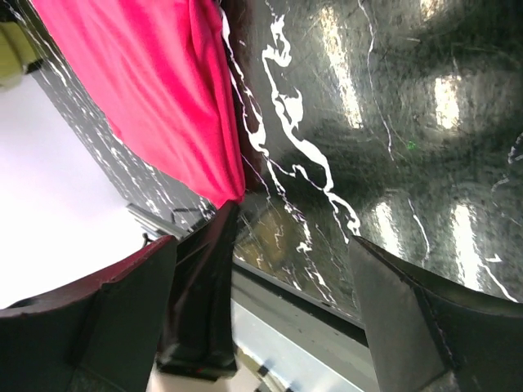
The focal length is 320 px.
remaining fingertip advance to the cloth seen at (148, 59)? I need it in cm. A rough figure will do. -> 11 cm
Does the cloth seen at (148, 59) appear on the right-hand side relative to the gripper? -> no
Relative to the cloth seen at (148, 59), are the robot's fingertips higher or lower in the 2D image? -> lower
